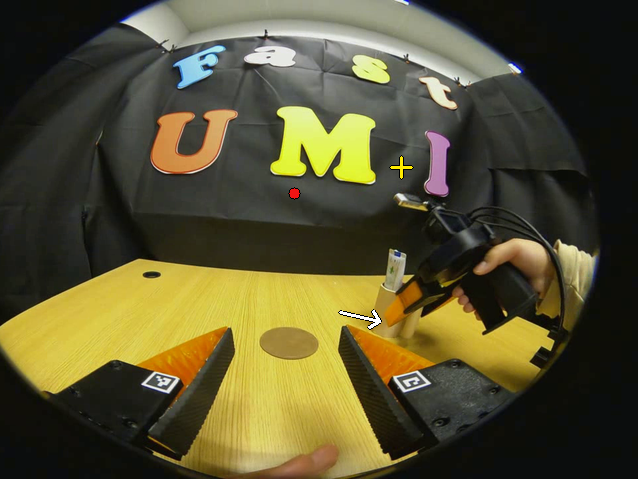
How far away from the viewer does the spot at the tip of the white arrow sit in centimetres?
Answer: 33.4 cm
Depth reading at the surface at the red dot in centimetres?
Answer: 61.7 cm
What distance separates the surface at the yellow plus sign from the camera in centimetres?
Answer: 69.4 cm
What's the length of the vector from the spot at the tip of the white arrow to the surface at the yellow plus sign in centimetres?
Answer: 60.8 cm
